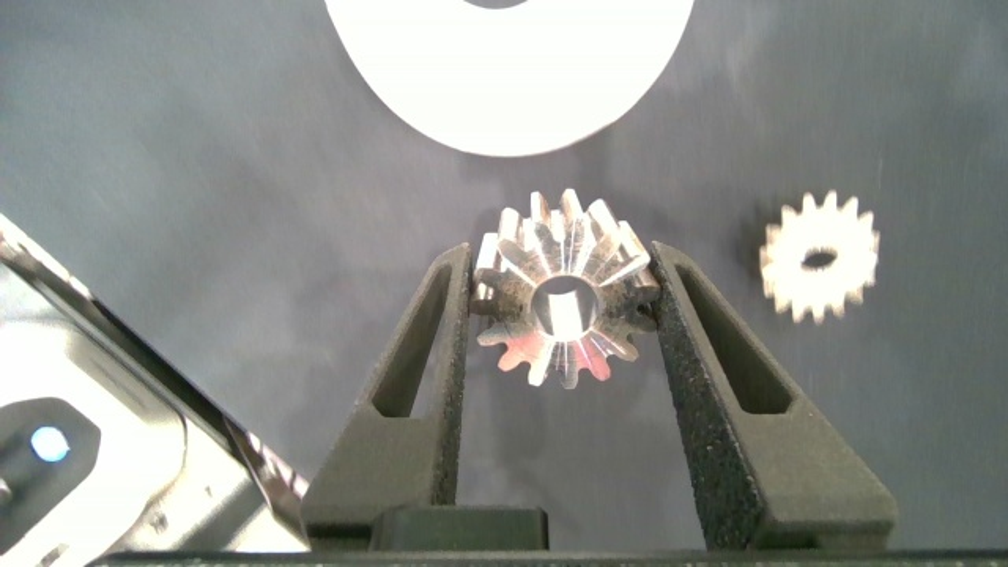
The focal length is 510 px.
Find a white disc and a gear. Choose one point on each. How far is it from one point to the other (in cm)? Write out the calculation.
White disc: at (509, 79), depth ≈ 19.3 cm
Gear: at (821, 251), depth ≈ 18.9 cm
Gap across the image ≈ 13.3 cm
Depth gap = 19.3 − 18.9 = 0.4 cm
Straight-line distance = √(gap across the image² + depth gap²) = √(13.3² + 0.4²) = 13.3 cm
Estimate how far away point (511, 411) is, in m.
0.24
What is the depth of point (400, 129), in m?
0.21
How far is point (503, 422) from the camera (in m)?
0.25
